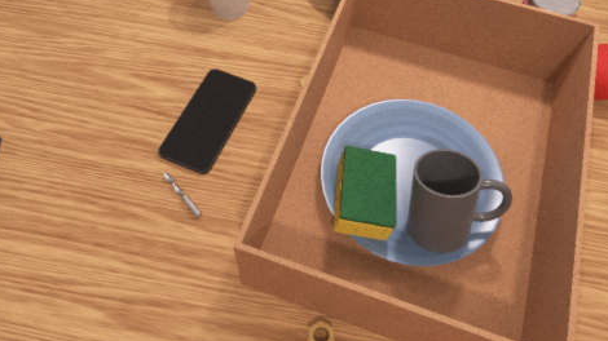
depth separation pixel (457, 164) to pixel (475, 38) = 12.5 centimeters
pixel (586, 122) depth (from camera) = 58.4 centimeters
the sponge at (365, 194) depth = 60.8 centimeters
